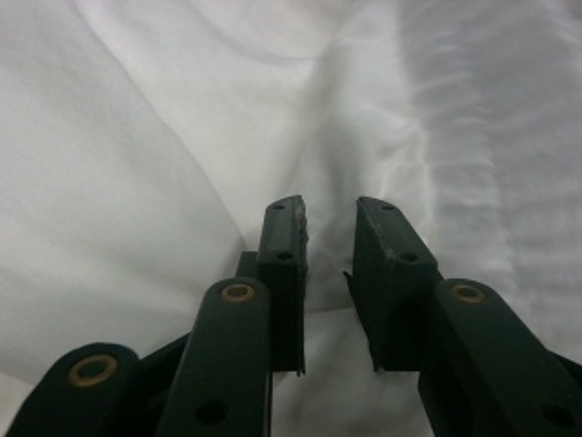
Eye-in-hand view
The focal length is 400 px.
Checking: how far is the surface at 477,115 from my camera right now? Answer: 167 mm.
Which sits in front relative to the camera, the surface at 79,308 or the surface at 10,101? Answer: The surface at 79,308.
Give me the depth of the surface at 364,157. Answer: 136 mm.
